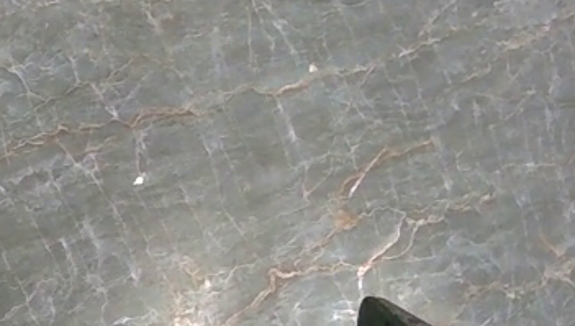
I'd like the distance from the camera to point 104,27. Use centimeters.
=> 32.4
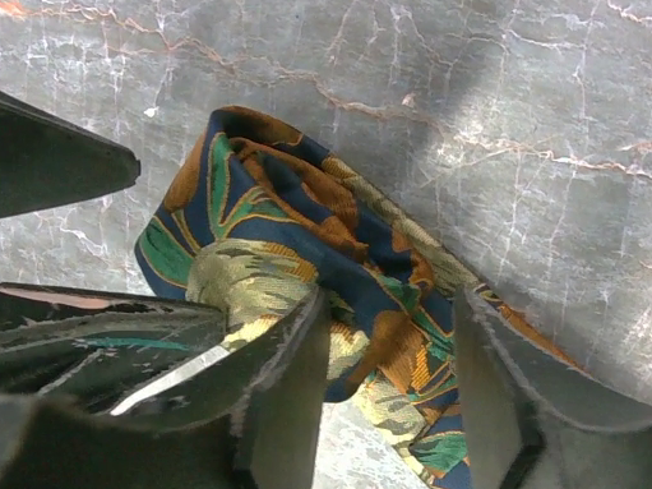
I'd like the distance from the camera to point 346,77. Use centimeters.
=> 18.3
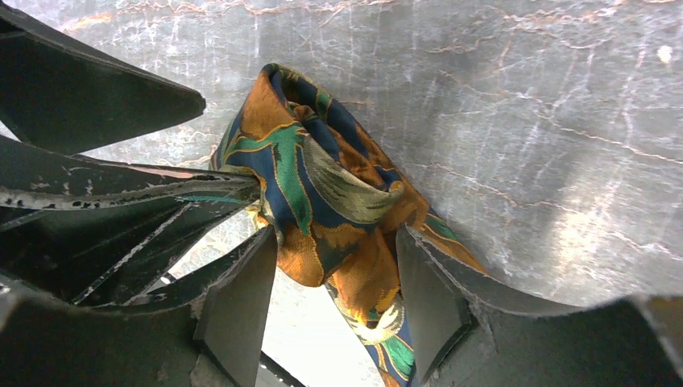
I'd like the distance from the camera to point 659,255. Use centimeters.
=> 12.7
